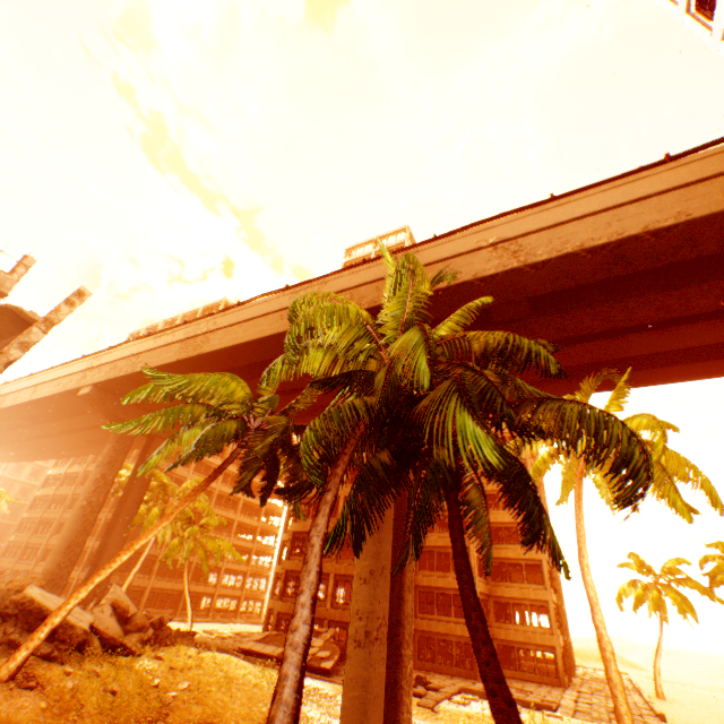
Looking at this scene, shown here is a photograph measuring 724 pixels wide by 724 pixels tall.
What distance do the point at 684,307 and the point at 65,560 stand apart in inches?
1538

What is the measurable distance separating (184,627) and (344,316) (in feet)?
127

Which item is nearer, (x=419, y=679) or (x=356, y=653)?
(x=356, y=653)

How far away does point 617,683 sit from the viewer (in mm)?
12484

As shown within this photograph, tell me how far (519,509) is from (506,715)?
8.81 ft

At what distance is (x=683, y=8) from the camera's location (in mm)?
13406

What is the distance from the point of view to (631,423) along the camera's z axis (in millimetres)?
14961

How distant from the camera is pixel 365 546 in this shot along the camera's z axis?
1520cm

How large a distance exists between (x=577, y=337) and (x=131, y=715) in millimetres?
23525

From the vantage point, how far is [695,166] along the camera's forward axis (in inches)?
514

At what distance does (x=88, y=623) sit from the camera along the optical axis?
44.2ft

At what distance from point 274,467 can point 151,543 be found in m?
24.3

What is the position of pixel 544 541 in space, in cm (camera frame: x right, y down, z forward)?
(367, 360, 727)

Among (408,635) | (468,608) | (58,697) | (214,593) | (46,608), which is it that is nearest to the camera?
(468,608)

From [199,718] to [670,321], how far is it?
25427 millimetres

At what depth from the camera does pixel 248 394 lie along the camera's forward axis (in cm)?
1122

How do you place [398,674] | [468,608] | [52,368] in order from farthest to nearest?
[52,368] → [398,674] → [468,608]

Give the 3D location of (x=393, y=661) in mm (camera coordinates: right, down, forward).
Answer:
(1295, 12457, 15070)

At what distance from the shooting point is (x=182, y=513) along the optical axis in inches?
1055

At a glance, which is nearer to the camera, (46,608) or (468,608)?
(468,608)

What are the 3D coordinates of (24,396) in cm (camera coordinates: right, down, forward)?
(-3116, 318, 3341)

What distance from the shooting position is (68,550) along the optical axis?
25156 millimetres

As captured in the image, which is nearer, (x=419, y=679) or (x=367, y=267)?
(x=367, y=267)
